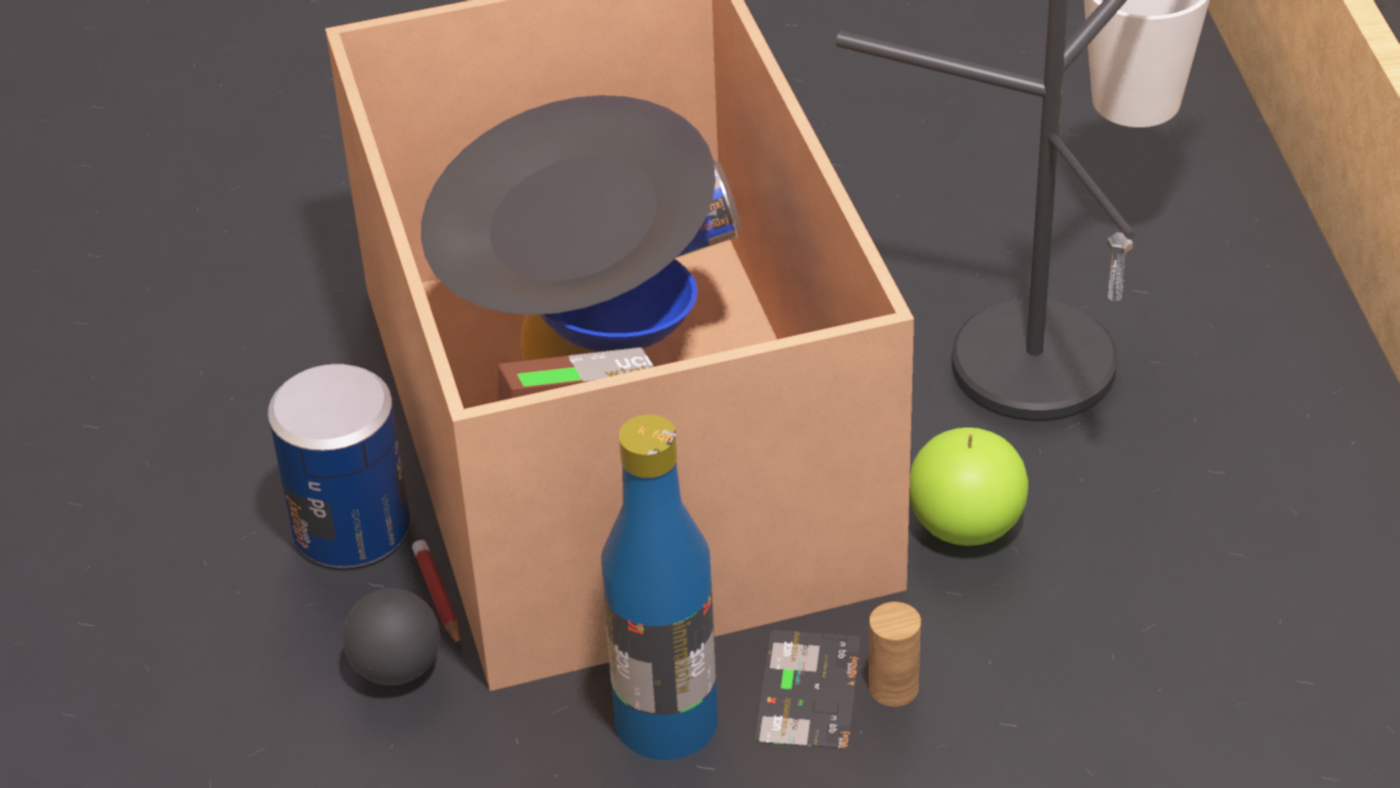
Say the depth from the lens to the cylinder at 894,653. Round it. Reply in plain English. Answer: Somewhere near 1.5 metres.
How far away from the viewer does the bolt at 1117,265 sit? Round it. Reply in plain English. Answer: The camera is 1.5 metres from the bolt at 1117,265.
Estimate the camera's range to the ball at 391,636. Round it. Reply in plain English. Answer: It's roughly 1.5 metres from the lens.
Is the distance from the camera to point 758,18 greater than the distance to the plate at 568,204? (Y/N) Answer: Y
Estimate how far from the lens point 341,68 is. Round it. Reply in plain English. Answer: It's roughly 1.7 metres from the lens.
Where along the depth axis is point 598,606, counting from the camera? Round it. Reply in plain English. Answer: Roughly 1.5 metres.
